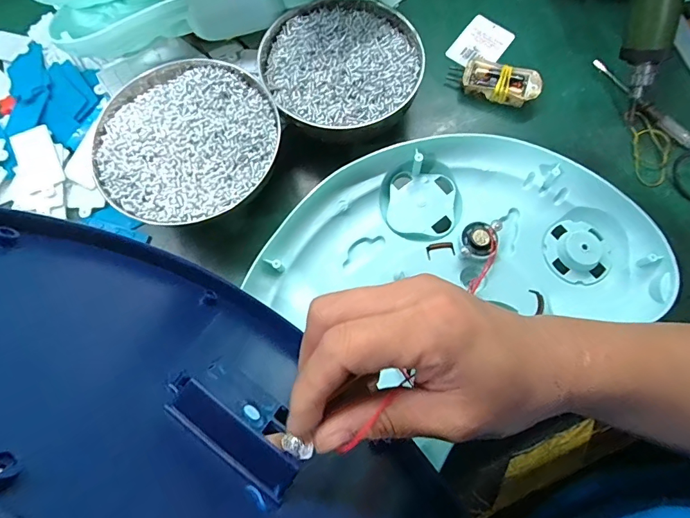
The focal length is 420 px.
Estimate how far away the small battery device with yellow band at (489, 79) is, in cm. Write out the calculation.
Opposite edges: (449, 72), (541, 92)
Physical size ~ 9.7 cm
Size in the image = sqrt((541 - 449)**2 + (92 - 72)**2) = 94 px
Distance from the camera = focal length * physical size / size in the image = 420 * 9.7 / 94 = 43.3 cm
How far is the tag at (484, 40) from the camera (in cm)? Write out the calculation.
Opposite edges: (497, 24), (463, 66)
Physical size ~ 6.0 cm
Size in the image = sqrt((497 - 463)**2 + (66 - 24)**2) = 54 px
Distance from the camera = focal length * physical size / size in the image = 420 * 6.0 / 54 = 46.7 cm
